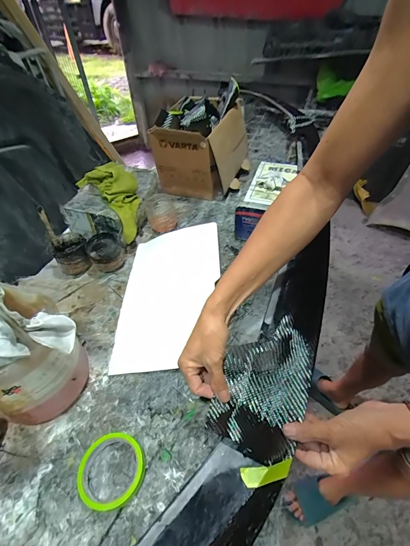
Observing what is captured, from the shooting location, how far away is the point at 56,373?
41.8cm

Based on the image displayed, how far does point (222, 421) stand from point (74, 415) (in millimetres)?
283

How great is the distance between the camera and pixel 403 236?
1.91 m

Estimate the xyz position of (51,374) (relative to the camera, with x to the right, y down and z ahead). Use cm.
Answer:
(-22.3, 14.8, 41.0)

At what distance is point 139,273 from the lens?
26.49 inches

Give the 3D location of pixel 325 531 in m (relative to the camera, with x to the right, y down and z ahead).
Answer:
(0.384, 0.827, 0.902)

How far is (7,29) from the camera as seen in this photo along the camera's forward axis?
1244mm

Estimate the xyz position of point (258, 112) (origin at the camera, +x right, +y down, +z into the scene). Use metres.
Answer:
(0.250, -0.754, 1.321)

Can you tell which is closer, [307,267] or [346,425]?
[346,425]

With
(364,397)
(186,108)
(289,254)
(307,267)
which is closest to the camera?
(289,254)

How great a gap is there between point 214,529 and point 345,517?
95.1cm

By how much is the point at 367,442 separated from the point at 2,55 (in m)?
1.64

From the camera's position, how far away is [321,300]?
0.50 metres

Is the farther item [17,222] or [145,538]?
[17,222]

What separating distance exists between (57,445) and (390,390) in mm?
1304

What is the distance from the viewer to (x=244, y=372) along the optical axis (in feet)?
1.31

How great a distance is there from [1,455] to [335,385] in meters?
1.05

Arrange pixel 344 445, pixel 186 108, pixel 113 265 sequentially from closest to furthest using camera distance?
pixel 344 445, pixel 113 265, pixel 186 108

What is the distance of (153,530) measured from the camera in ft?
0.94

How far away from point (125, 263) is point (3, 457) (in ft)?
1.44

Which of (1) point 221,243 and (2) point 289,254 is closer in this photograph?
(2) point 289,254

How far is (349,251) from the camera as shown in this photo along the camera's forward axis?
1868 millimetres

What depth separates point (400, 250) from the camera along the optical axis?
1.84 metres
